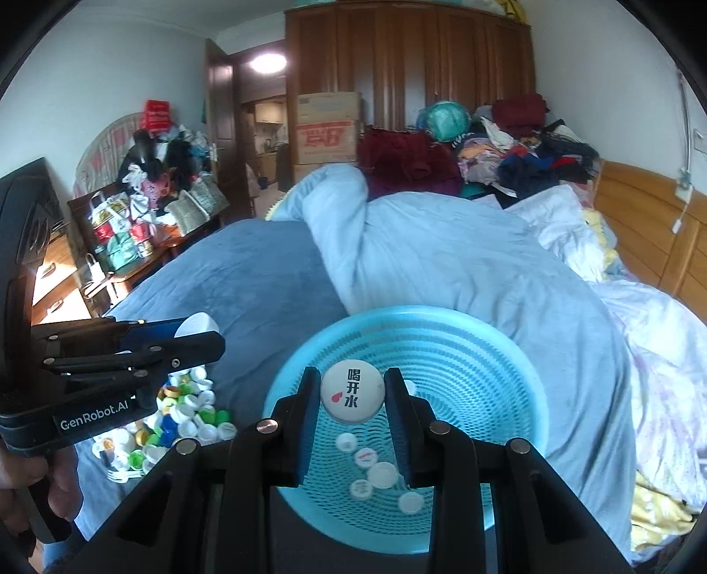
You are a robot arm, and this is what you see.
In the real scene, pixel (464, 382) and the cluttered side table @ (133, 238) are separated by 176.9 centimeters, point to point.
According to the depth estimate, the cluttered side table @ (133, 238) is 121.7 centimeters from the camera.
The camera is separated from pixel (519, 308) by 44.2 centimeters.
